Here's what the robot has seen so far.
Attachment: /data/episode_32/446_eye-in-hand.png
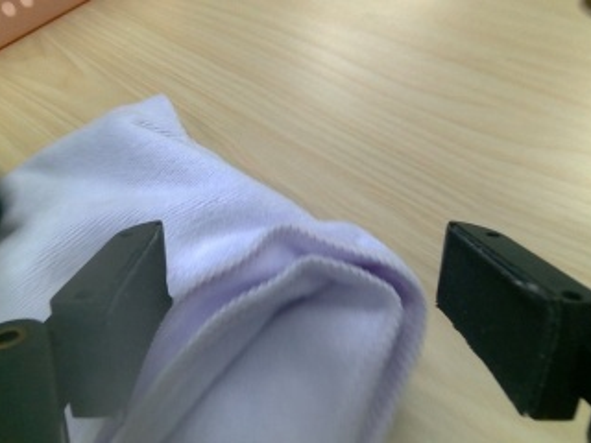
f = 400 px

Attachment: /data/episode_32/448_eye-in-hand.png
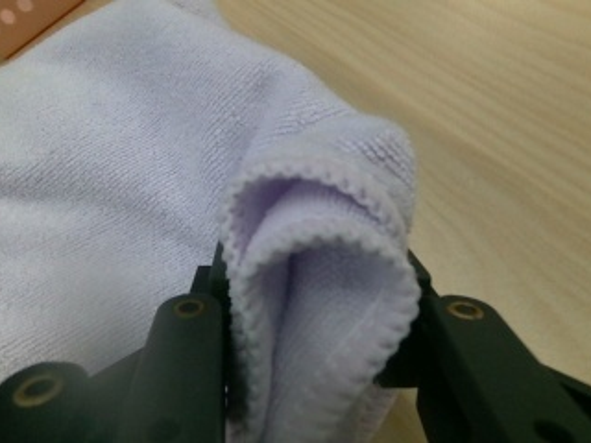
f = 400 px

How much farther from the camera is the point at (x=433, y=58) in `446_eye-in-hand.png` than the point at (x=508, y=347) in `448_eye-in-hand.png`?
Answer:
7.5 inches
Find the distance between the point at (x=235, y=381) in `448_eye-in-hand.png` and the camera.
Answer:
2.9 inches
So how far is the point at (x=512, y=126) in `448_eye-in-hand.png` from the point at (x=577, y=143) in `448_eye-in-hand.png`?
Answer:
0.9 inches
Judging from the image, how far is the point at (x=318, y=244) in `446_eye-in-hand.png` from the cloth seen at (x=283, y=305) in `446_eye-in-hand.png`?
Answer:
0.8 inches
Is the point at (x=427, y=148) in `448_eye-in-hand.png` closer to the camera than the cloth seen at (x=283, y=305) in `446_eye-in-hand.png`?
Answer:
no
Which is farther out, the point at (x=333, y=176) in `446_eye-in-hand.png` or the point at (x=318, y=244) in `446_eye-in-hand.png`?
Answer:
the point at (x=333, y=176) in `446_eye-in-hand.png`
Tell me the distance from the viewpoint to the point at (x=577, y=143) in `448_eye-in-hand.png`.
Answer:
6.0 inches
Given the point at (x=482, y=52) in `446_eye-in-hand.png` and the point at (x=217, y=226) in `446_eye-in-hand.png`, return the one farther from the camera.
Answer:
the point at (x=482, y=52) in `446_eye-in-hand.png`
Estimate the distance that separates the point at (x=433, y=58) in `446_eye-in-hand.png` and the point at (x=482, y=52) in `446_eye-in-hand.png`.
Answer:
1.2 inches
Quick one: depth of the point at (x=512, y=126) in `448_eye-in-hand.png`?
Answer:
6.3 inches
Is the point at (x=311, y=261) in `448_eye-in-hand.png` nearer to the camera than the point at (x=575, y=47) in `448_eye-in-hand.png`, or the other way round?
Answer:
the point at (x=311, y=261) in `448_eye-in-hand.png`
